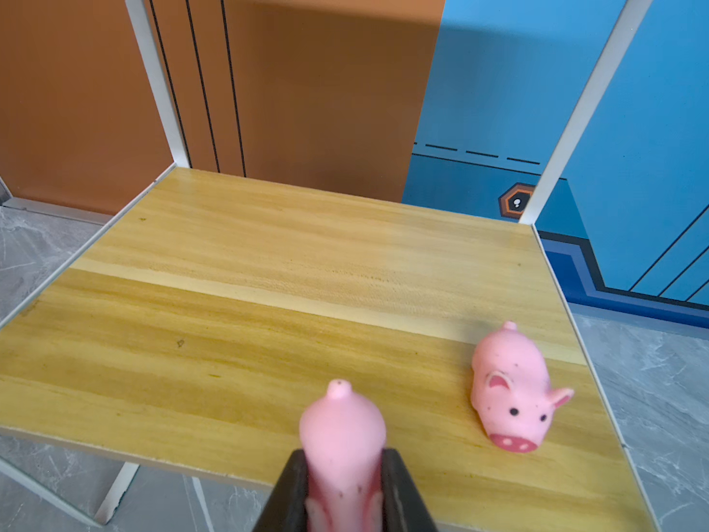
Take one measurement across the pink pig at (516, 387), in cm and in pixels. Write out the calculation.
Actual size ≈ 3.4 cm
Opposite edges: (480, 418), (545, 364)
Apparent size = √((545 - 480)² + (418 - 364)²) = 85 px
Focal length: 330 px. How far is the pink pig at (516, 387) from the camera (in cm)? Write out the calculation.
Depth = focal length × actual size / apparent size = 330 × 3.4 / 85 = 13.2 cm
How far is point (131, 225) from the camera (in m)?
0.213
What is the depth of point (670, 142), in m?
0.319
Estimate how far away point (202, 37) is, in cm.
32.7
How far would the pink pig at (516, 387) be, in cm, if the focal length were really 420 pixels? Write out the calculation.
Depth = focal length × actual size / apparent size = 420 × 3.4 / 85 = 16.8 cm
